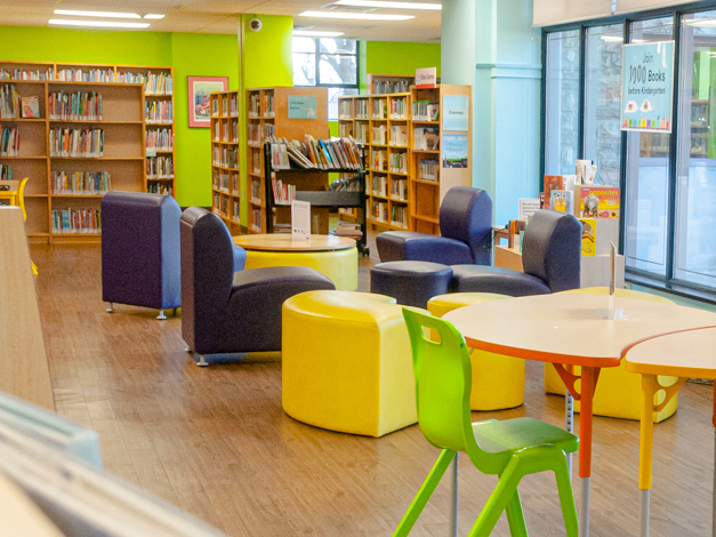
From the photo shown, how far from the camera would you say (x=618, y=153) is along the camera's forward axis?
8.79m

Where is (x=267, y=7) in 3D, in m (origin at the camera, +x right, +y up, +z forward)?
(-1.02, 2.97, 12.33)

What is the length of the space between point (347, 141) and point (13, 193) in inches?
136

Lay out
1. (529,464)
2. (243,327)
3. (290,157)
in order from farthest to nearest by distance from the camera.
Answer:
(290,157) → (243,327) → (529,464)

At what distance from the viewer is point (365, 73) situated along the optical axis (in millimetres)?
18458

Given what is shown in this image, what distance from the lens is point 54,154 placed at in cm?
1380

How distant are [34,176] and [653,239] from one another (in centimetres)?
853

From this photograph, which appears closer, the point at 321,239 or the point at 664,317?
the point at 664,317

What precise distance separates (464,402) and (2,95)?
38.6 ft

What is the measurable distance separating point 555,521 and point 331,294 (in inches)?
75.2

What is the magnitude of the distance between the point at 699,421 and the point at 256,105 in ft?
28.6

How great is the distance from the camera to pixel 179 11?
12.6 m

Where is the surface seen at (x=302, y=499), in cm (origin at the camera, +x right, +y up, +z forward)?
(-21, -88, 421)

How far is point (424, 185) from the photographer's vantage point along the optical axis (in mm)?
11652

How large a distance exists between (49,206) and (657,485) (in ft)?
35.3

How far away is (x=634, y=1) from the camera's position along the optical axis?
26.0 feet

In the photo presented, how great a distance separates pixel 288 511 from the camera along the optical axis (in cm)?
408

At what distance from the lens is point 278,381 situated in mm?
6153

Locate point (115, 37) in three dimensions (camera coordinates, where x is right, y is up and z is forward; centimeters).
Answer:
(-328, 316, 1490)

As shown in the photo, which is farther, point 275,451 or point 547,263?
point 547,263

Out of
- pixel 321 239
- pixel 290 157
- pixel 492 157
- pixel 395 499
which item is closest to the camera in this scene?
pixel 395 499

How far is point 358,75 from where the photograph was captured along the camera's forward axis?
60.4 ft

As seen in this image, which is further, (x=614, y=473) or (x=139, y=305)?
(x=139, y=305)
